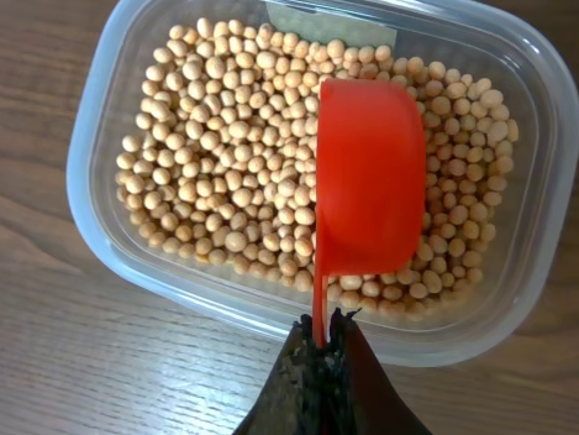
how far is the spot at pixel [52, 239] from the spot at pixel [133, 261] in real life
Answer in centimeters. around 11.3 cm
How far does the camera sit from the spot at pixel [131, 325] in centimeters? around 21.4 cm
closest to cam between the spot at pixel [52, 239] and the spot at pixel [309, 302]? the spot at pixel [309, 302]
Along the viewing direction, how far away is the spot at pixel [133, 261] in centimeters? around 13.8 cm
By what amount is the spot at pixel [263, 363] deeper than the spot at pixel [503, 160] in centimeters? around 6.7 cm
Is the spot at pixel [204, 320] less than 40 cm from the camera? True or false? true
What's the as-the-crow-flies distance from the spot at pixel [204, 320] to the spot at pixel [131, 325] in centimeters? around 4.0 cm
